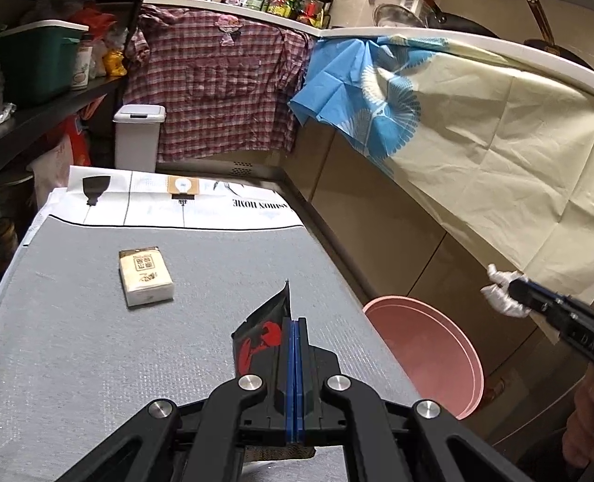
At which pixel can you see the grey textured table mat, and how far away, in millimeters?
[85, 370], 189 millimeters

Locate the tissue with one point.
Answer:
[502, 293]

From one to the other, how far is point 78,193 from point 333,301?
1.507 ft

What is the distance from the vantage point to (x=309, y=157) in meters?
1.185

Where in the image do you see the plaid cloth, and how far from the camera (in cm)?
[220,86], 108.9 cm

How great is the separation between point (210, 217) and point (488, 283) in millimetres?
546

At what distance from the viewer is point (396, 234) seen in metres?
0.746

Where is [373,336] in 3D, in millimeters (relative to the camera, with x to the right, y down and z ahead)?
(93, 115, 329)

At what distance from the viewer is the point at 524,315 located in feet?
0.581

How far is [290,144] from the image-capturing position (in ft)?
4.278

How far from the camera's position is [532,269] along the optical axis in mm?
340

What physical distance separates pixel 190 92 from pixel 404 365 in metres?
1.243

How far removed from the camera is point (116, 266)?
309 mm

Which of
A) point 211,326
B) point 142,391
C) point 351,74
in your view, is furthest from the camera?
point 351,74

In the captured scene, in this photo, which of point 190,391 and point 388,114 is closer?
point 190,391

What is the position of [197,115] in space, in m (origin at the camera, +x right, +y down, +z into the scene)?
(-0.435, -0.558, 1.125)

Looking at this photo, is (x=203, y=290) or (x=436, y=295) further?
(x=436, y=295)

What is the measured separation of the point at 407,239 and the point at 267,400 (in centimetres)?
70.0

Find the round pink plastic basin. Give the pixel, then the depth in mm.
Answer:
(444, 351), 472 mm

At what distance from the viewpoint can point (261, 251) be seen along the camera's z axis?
0.424m

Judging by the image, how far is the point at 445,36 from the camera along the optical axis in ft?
1.680
